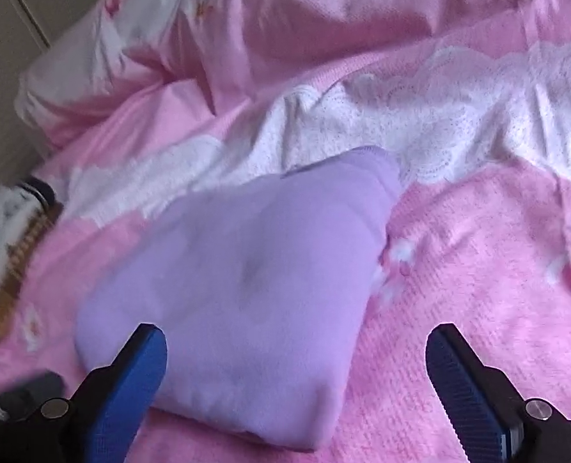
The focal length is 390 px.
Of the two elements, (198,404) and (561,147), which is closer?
(198,404)

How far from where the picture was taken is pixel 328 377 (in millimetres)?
168

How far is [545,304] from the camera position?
6.60 inches

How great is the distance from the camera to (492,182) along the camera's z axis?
0.220 meters

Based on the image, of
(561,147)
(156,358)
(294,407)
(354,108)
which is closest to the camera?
(156,358)

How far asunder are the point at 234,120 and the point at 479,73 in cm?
28.7

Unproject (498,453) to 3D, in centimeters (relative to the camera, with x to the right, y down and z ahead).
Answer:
(4.2, 4.5, 6.1)

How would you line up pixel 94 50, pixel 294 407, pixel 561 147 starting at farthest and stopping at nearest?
1. pixel 94 50
2. pixel 561 147
3. pixel 294 407

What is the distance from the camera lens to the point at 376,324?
0.660 ft

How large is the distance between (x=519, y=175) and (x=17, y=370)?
0.478 metres

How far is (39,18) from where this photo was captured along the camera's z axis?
132.4cm

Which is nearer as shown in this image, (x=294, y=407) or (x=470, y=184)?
(x=294, y=407)

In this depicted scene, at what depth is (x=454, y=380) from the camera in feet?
0.286

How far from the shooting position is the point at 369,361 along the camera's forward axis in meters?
0.187

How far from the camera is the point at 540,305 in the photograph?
16.8 centimetres

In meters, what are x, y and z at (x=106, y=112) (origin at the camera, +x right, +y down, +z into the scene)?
(-0.323, -0.210, 0.631)

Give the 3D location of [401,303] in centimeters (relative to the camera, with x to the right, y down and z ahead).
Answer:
(6.2, 3.9, 20.2)

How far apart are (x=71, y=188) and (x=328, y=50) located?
425 millimetres

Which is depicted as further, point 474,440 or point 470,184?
point 470,184

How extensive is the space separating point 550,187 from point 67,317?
40.2 cm

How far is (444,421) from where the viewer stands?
14.8 cm

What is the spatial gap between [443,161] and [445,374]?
8.00 inches

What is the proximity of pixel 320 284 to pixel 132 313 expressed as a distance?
0.369 feet
